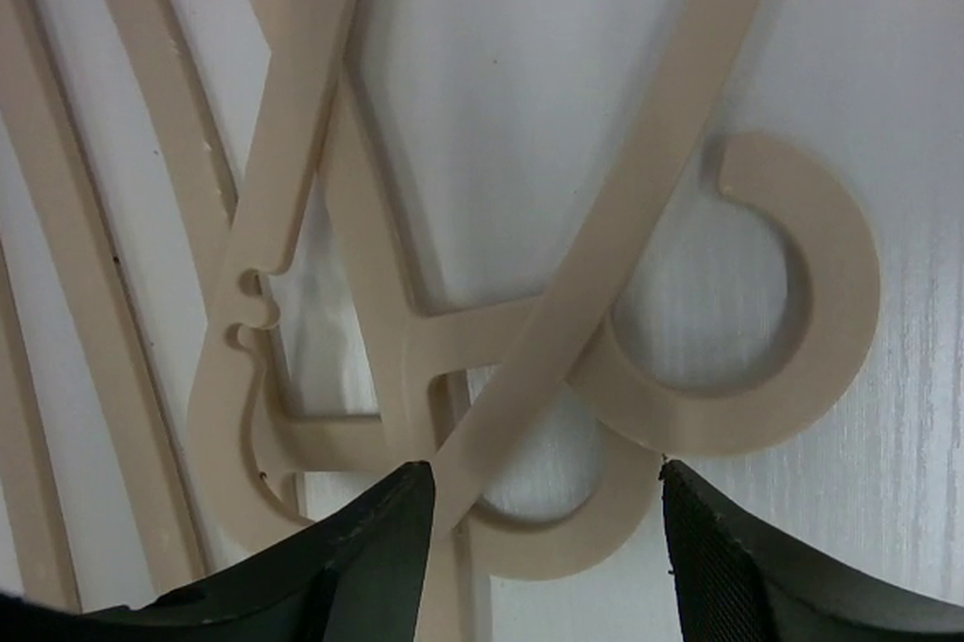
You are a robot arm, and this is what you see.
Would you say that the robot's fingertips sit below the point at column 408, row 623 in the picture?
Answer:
No.
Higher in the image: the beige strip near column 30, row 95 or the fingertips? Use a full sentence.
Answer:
The beige strip near column 30, row 95 is higher in the image.
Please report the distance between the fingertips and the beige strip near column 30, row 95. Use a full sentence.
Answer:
The gap from the gripper tips to the beige strip near column 30, row 95 is around 19.7 cm.
